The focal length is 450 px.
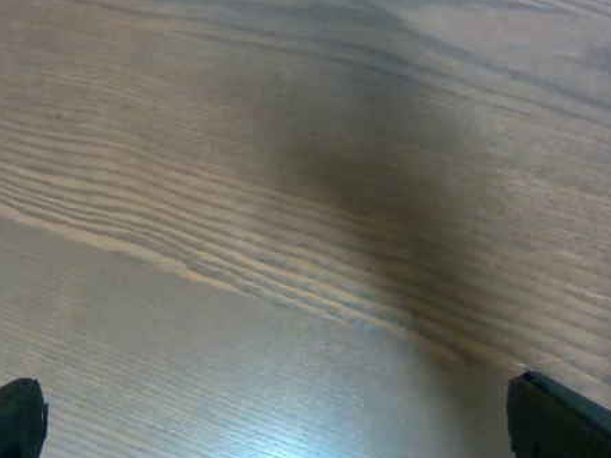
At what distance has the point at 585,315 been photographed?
0.313 metres

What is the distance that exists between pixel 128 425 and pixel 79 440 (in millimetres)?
36

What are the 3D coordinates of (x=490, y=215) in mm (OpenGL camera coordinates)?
(134, 9, -331)

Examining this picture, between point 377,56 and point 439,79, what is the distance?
0.053 m

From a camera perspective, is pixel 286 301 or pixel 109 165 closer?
pixel 286 301

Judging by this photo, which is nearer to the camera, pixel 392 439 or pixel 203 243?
pixel 392 439

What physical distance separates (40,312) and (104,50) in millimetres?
221

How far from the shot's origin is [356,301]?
31.9cm

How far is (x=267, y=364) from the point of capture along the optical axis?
0.311 metres

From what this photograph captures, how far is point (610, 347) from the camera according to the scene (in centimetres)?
30.7

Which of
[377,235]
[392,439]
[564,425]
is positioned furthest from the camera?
[377,235]

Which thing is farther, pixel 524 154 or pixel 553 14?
pixel 553 14

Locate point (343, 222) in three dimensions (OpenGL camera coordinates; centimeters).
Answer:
(2.8, 0.4, -33.4)

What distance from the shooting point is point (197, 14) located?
0.382 meters

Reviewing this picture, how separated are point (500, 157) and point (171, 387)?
0.958ft

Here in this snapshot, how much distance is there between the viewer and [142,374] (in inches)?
12.27

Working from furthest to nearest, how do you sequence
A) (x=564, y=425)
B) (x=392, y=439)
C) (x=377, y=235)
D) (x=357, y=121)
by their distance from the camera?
1. (x=357, y=121)
2. (x=377, y=235)
3. (x=392, y=439)
4. (x=564, y=425)

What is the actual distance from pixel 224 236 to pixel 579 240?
255 millimetres

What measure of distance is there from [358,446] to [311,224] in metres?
0.155

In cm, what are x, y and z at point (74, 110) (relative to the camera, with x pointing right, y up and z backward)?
(-19.0, 9.7, -36.3)

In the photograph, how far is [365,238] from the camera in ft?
1.084

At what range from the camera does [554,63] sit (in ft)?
1.180

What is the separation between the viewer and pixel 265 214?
0.337 m
